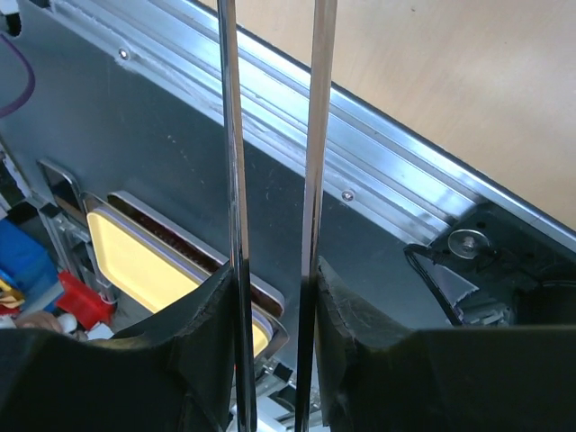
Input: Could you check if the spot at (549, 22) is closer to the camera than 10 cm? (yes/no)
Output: no
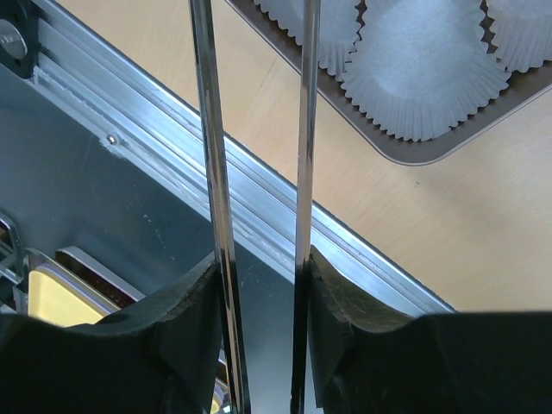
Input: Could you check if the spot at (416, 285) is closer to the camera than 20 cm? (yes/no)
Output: no
